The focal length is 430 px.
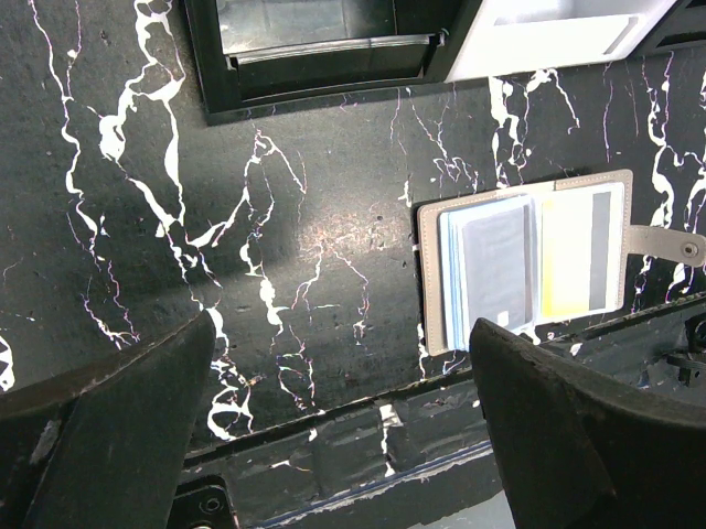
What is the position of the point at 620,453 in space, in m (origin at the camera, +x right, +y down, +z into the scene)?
(0.043, 0.029, 0.066)

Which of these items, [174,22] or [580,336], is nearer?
[174,22]

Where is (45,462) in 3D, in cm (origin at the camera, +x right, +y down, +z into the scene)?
(-4.7, 3.0, 6.7)

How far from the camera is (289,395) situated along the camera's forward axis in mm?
272

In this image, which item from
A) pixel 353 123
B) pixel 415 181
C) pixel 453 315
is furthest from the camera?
pixel 453 315

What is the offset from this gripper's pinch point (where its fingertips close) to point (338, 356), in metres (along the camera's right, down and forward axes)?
(-0.003, 0.038, 0.127)

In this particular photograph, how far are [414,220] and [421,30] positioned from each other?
0.10 meters

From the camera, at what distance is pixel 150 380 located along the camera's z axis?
0.334 ft

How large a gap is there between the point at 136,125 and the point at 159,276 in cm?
7.7

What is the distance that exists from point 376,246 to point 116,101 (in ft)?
0.51

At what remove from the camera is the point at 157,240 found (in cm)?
22.4

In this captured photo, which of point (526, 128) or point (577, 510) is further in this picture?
point (526, 128)

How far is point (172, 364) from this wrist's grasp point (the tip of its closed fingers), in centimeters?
5.7

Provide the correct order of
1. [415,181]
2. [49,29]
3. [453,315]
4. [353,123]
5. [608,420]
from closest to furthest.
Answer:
[608,420] → [49,29] → [353,123] → [415,181] → [453,315]

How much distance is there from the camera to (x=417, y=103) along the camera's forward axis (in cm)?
25.0

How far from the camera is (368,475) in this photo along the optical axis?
12.31 inches

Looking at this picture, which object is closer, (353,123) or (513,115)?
(353,123)

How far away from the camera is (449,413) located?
0.32 m

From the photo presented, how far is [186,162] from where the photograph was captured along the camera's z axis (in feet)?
0.72

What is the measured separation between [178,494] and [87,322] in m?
0.12

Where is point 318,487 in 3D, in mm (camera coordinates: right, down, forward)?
(-19, 154, 301)

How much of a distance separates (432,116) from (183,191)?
0.484 ft

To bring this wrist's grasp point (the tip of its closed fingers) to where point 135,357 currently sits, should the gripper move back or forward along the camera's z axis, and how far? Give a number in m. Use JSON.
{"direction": "back", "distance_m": 0.050}

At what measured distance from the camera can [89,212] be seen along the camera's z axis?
211 millimetres

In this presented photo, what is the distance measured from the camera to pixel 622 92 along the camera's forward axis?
0.965ft

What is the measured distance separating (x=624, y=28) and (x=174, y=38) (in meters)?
0.23

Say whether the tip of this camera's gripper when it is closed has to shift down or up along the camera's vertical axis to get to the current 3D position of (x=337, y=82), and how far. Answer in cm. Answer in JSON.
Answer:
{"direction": "up", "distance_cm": 10.6}
